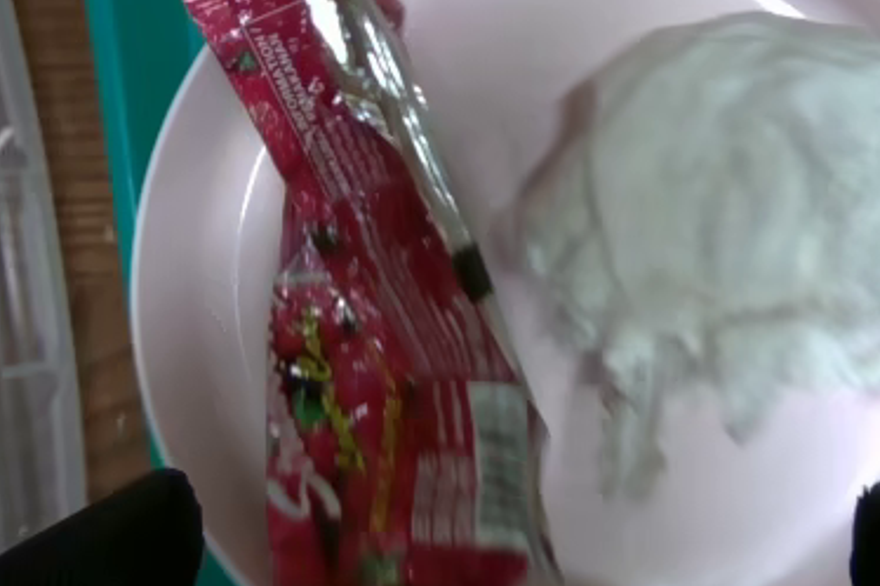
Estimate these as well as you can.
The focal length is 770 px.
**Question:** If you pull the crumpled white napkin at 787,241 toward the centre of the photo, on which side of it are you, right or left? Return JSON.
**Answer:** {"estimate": "left"}

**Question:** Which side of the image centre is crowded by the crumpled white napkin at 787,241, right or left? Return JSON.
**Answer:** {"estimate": "right"}

